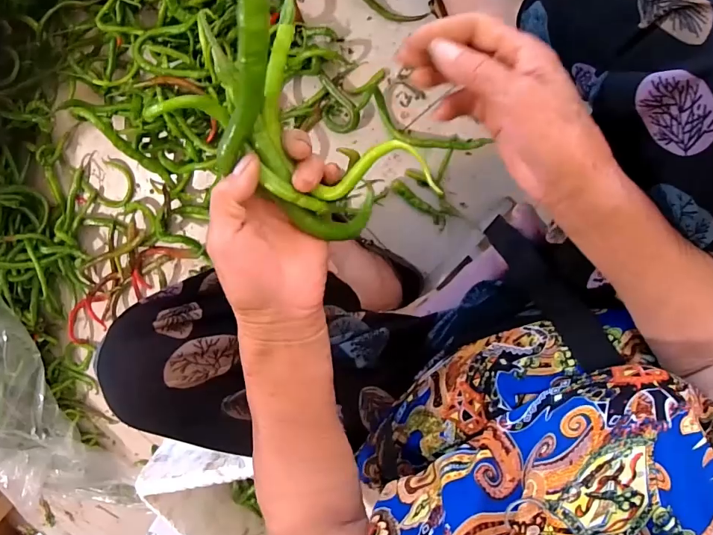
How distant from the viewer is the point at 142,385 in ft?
1.06

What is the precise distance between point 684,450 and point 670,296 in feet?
0.35

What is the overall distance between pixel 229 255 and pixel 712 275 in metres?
0.31

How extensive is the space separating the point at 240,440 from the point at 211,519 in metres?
0.59

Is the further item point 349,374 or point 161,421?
point 349,374

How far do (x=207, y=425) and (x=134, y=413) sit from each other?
0.06 metres

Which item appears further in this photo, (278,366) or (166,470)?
(166,470)

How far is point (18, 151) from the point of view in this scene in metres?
0.65

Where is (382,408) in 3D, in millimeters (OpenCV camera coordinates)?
(25, 134, 424)

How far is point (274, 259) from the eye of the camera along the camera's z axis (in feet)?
0.94

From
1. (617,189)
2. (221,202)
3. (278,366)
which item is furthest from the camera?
(278,366)

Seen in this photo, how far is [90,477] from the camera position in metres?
1.00

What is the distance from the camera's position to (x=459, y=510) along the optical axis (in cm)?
24.0

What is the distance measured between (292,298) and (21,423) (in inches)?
39.30

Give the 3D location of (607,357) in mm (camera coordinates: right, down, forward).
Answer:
(189, 67, 303)

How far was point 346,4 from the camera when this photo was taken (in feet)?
1.79

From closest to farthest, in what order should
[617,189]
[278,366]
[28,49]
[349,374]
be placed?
[617,189] < [278,366] < [349,374] < [28,49]

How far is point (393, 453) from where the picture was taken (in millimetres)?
392

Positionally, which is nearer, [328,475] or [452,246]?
[328,475]

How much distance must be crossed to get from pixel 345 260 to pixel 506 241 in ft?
0.71

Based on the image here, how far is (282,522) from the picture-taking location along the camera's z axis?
319 mm

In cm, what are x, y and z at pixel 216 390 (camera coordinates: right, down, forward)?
(-10.8, 9.7, 33.6)

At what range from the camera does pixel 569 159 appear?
8.48 inches
